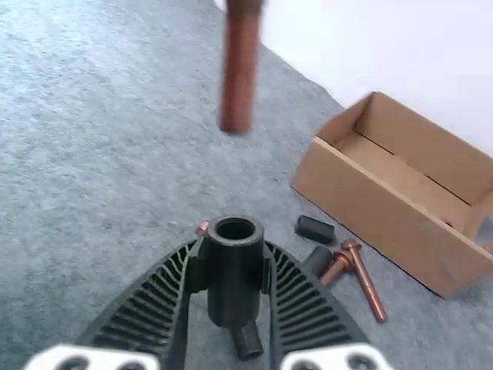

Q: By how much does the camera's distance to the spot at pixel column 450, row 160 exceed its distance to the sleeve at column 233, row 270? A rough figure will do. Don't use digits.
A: thirty-two centimetres
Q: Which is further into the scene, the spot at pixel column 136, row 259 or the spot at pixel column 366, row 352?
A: the spot at pixel column 136, row 259
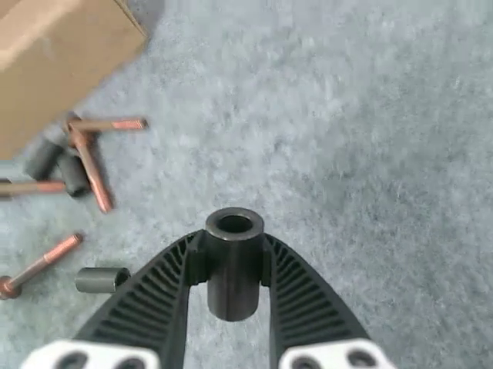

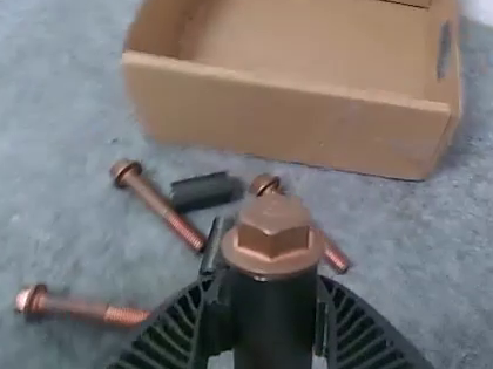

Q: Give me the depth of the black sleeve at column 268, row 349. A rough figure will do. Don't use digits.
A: twelve centimetres
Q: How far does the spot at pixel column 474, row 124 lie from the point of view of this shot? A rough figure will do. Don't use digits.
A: thirty-six centimetres
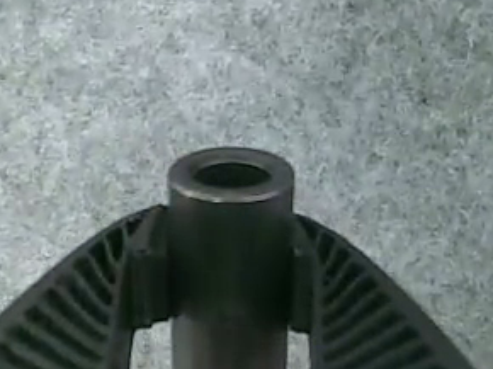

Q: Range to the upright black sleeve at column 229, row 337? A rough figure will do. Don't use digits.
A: thirteen centimetres
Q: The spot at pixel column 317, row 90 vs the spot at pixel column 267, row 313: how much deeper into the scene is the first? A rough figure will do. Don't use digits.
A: nine centimetres
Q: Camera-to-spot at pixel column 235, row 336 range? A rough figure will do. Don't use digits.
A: thirteen centimetres
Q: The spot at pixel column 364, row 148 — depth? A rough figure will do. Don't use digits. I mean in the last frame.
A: twenty-one centimetres
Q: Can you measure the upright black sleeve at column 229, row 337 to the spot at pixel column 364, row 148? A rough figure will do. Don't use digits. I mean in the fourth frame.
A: ten centimetres
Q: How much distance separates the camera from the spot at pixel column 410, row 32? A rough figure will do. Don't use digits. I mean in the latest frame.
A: twenty-one centimetres
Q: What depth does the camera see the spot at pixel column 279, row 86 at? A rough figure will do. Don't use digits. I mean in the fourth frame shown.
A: twenty-one centimetres
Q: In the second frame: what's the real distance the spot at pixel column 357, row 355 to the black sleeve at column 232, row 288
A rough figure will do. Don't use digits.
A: five centimetres
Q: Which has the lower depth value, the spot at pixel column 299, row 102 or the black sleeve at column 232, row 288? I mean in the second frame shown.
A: the black sleeve at column 232, row 288
